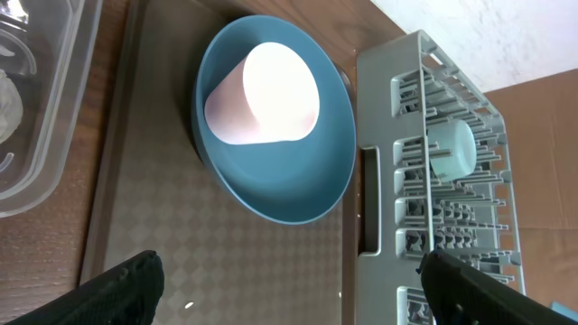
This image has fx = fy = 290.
The left/right gap between the gripper fingers and the dishwasher rack at (428, 215) measures 167 mm right.
Measured along the approach axis, the fingertips are short of the dishwasher rack at (428, 215) by 221 mm.
